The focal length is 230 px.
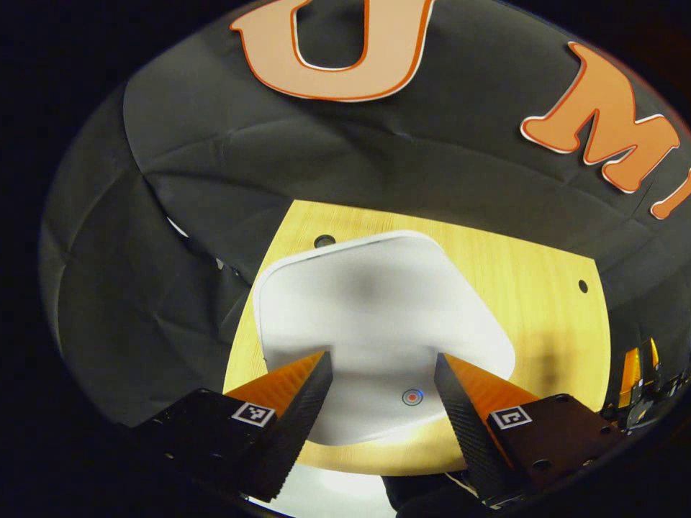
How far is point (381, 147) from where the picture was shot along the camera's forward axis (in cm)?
35.3

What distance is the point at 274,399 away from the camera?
3.44 inches

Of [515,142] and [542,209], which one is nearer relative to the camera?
[515,142]

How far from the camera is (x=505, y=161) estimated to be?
0.961ft

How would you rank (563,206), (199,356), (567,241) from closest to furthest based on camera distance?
(563,206) → (567,241) → (199,356)

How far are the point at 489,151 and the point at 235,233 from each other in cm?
66.4

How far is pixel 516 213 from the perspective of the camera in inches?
16.47

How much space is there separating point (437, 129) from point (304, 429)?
40.9 cm

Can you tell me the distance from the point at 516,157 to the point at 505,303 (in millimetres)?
388

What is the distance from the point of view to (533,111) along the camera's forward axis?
16.8 cm

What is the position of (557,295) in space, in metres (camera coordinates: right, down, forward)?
(0.604, 0.122, 0.447)

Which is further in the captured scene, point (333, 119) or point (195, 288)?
point (195, 288)

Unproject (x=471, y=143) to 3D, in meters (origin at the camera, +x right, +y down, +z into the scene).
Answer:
(0.193, -0.214, 0.284)

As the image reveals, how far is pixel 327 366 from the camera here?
0.477 feet

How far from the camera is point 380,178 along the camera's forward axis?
1.453ft

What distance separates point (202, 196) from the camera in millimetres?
503

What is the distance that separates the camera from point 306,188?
524 mm

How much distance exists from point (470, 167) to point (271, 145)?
1.221 feet

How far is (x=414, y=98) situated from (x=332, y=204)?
386 millimetres

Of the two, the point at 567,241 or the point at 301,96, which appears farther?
the point at 567,241

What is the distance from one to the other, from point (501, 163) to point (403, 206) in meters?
0.261

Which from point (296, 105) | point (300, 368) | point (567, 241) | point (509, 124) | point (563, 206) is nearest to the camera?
point (300, 368)

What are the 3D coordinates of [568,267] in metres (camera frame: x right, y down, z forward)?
(0.709, 0.032, 0.481)
